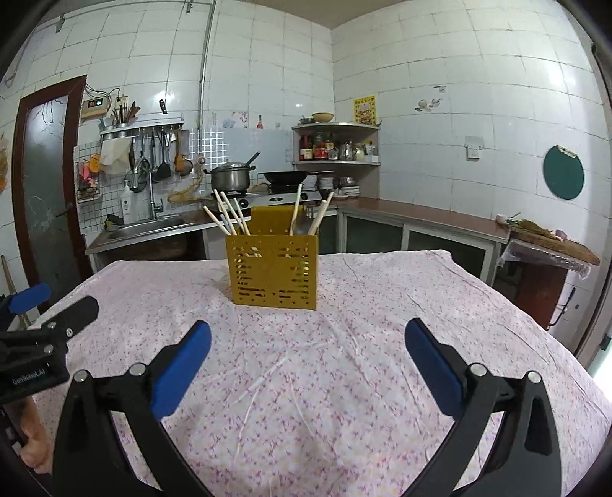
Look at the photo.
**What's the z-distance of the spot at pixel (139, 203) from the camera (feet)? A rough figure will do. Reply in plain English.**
About 4 feet from the camera.

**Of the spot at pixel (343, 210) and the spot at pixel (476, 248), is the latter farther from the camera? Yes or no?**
No

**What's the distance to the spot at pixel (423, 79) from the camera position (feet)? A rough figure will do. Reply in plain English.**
Roughly 4 feet.

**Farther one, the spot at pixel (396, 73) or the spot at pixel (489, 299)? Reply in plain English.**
The spot at pixel (396, 73), I'd say.

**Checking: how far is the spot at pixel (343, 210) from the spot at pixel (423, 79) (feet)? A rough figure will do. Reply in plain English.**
roughly 4 feet

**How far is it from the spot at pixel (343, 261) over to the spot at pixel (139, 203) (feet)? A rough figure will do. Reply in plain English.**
My estimate is 5 feet.

